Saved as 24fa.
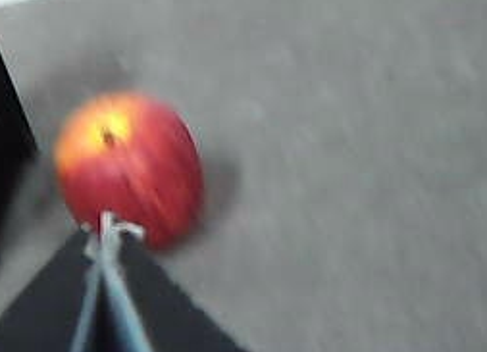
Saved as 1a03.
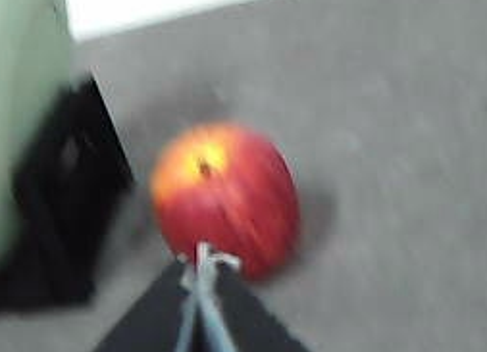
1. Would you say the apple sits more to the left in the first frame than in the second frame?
Yes.
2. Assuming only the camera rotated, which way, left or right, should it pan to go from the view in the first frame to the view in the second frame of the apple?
Left.
